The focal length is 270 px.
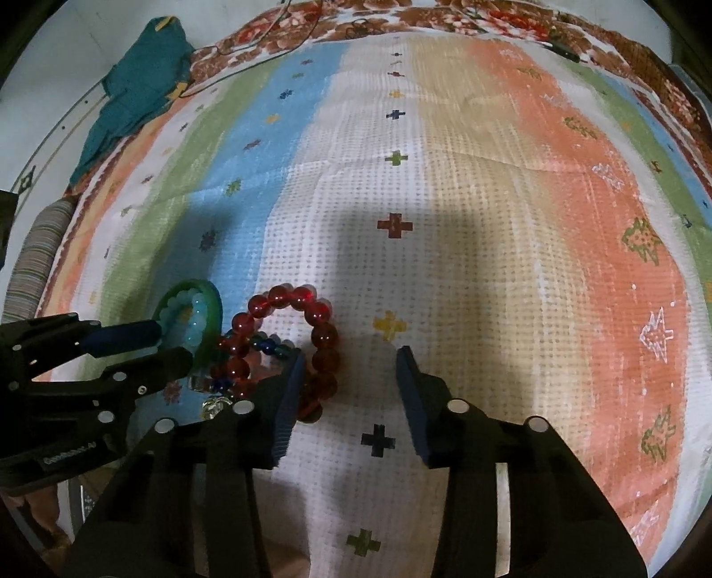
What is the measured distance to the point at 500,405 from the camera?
0.345ft

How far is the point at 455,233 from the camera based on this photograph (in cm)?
14.5

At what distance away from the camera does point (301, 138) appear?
214mm

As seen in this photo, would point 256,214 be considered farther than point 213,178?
No

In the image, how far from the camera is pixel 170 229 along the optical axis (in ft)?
0.690

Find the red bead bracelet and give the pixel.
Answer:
[321, 329]

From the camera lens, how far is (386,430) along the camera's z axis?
0.112 meters

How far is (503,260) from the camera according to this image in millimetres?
132

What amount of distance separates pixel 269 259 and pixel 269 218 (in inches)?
1.33

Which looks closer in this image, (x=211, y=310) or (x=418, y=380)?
(x=418, y=380)

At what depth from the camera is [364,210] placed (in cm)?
16.3

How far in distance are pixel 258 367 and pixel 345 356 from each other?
5.0 cm

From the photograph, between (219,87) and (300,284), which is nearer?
(300,284)

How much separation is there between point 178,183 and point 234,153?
0.077m

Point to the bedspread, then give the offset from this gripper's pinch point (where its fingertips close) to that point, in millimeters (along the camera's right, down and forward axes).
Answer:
[489, 200], offset (81, -92, 17)

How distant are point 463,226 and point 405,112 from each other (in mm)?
134

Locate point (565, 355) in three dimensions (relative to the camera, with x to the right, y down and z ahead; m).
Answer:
(0.107, 0.033, 0.106)

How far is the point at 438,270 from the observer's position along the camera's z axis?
0.138 metres

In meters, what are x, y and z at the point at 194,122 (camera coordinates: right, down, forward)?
(-0.248, -0.260, 0.310)
